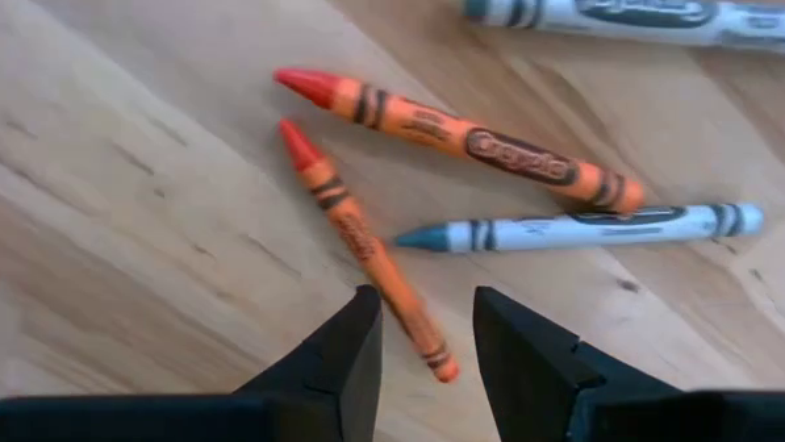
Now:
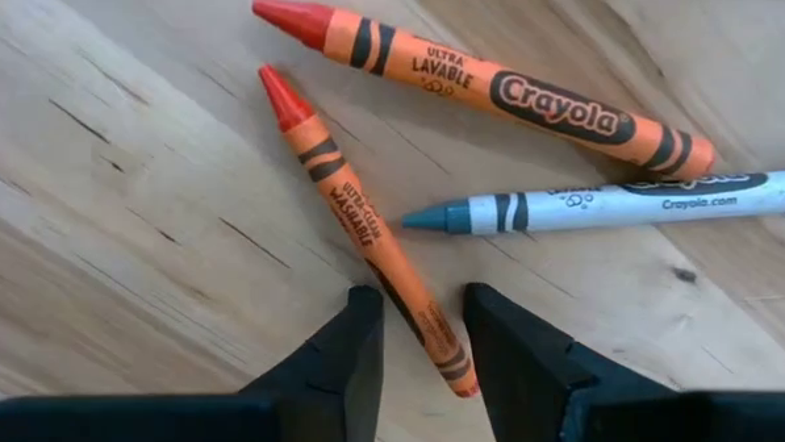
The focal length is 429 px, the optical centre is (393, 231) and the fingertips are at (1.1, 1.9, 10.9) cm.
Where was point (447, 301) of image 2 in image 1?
[432, 304]
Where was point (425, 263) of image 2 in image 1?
[413, 274]
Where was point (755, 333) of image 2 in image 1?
[687, 332]
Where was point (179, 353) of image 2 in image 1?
[206, 341]
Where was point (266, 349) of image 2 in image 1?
[279, 340]
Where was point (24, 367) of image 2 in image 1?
[72, 353]
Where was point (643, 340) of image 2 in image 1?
[595, 336]
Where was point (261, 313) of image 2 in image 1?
[275, 312]
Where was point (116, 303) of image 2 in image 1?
[155, 303]
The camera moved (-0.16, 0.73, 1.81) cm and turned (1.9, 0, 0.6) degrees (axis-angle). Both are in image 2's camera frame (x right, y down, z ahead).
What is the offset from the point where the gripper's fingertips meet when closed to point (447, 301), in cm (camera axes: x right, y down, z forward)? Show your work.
In image 1: (432, 304)
Lens distortion: small
With the camera's turn undone = (432, 304) rotated by (-1.9, 0, -0.6) degrees = (433, 318)
Disparity in y = 318 - 301 = 17 px
Pixels from centre = 318 - 231 = 87 px
Depth = (focal length * move down - pixels from centre * move ahead) / disparity = (429 * 0.73 - 87 * 1.81) / 17 = (313.17 - 157.47) / 17 = 155.7 / 17 = 9.2 cm
Right of the camera = (x - centre x) * depth / focal length = (447 - 393) * 9.2 / 429 = 1.2 cm
Down from the camera = (y - centre y) * depth / focal length = (301 - 231) * 9.2 / 429 = 1.5 cm
From the fingertips = (right, down, depth) - fingertips = (1.2, 1.5, 9.2) - (1.1, 1.9, 10.9) = (0.1, -0.4, -1.7) cm
Between the fingers? yes
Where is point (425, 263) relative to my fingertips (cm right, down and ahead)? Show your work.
In image 1: (413, 274)
Lens distortion: small
With the camera's turn undone = (413, 274) rotated by (-1.9, 0, -0.6) degrees = (414, 288)
Disparity in y = 288 - 263 = 25 px
Pixels from centre = 288 - 231 = 57 px
Depth = (focal length * move down - pixels from centre * move ahead) / disparity = (429 * 0.73 - 57 * 1.81) / 25 = (313.17 - 103.17) / 25 = 210 / 25 = 8.4 cm
Right of the camera = (x - centre x) * depth / focal length = (425 - 393) * 8.4 / 429 = 0.6 cm
Down from the camera = (y - centre y) * depth / focal length = (263 - 231) * 8.4 / 429 = 0.6 cm
From the fingertips = (right, down, depth) - fingertips = (0.6, 0.6, 8.4) - (1.1, 1.9, 10.9) = (-0.5, -1.3, -2.5) cm
Between the fingers? no
